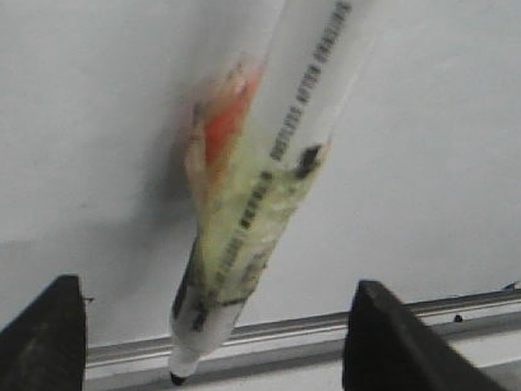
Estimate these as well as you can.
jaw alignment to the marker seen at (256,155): 6 millimetres to the right; 32 millimetres up.
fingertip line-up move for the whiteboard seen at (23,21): 32 millimetres to the left; 54 millimetres up.
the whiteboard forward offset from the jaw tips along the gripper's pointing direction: 5 millimetres.
